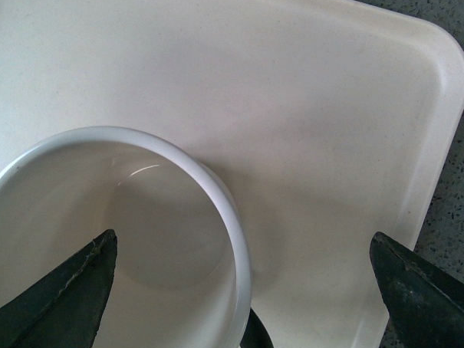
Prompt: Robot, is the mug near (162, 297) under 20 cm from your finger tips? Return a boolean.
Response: True

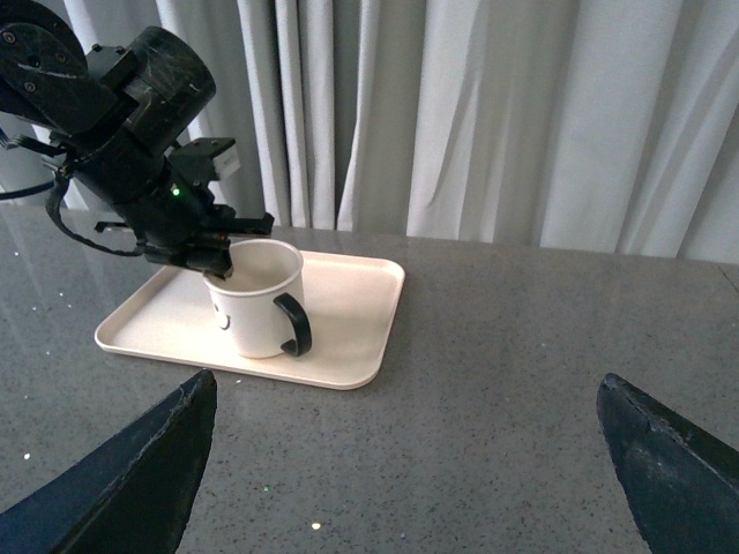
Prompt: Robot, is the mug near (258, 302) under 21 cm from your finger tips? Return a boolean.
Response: False

